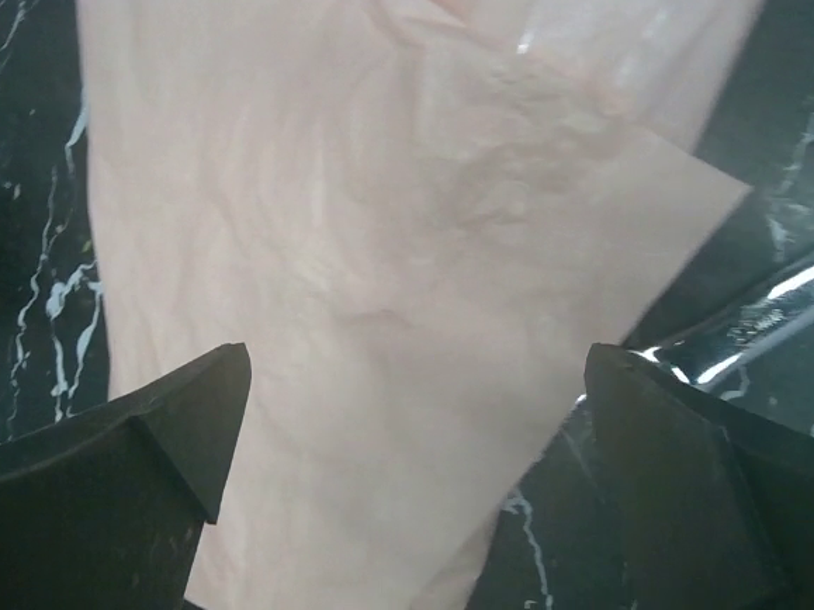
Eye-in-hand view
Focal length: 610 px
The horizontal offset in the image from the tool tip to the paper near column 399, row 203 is 6 mm left.
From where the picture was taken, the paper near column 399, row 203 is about 209 mm away.
